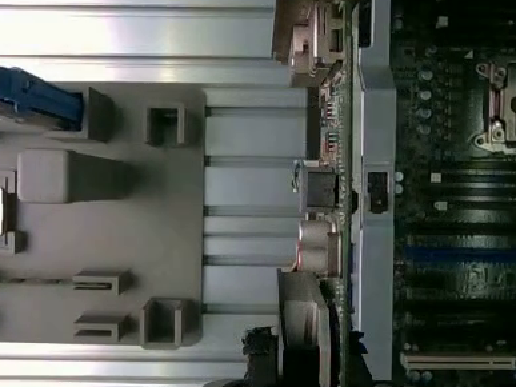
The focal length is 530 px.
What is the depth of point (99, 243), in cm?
41.6
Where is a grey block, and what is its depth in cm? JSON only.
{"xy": [55, 176], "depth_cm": 27.5}
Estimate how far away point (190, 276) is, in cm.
41.8
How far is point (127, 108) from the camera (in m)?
0.414
